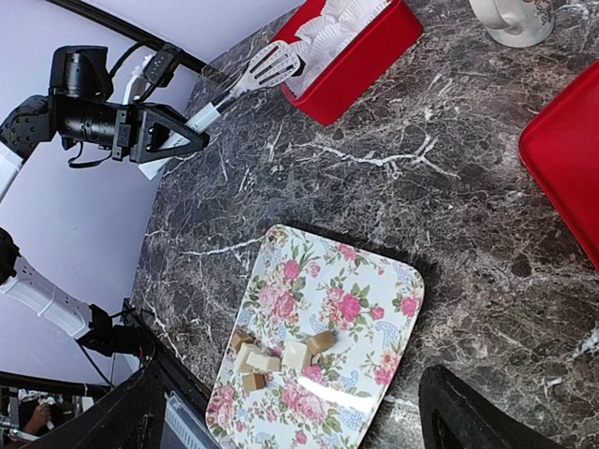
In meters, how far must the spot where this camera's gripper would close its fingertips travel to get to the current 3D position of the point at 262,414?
0.28

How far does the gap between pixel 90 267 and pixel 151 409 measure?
0.80 m

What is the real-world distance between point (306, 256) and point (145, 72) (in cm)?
28.5

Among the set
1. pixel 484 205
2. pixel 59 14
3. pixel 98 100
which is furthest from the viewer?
pixel 59 14

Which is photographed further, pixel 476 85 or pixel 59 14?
pixel 59 14

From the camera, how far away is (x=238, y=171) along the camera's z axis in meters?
0.51

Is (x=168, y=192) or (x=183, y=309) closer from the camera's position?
(x=183, y=309)

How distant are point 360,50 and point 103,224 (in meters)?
0.74

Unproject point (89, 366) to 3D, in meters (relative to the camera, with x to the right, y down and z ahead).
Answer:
(-0.564, 0.395, 0.717)

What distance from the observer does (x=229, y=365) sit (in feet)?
1.25

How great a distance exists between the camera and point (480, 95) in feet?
0.80

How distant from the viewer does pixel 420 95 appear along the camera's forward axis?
293 millimetres

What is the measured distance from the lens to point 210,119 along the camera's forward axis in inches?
13.81

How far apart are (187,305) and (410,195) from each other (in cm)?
40.5

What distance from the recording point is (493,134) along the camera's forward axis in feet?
0.75

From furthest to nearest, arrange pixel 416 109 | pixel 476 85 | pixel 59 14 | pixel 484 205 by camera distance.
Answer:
pixel 59 14 → pixel 416 109 → pixel 476 85 → pixel 484 205

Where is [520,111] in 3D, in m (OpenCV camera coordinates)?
(0.195, -0.096, 0.212)

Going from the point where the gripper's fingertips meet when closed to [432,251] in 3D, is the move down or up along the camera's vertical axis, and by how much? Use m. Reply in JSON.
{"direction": "up", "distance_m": 0.030}

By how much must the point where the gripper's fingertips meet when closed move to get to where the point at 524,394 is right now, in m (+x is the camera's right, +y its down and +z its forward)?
(0.162, 0.066, 0.067)

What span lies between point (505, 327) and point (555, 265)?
0.189ft

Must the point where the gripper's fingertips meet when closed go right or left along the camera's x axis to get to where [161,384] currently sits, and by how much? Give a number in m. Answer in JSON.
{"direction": "left", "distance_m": 0.044}

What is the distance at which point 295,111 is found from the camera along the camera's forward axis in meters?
0.44

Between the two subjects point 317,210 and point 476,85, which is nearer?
point 476,85

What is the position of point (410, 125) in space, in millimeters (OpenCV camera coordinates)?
(119, -99, 295)

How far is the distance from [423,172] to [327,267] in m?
0.13

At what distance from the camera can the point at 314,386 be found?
28.7cm

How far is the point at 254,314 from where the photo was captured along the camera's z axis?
383mm
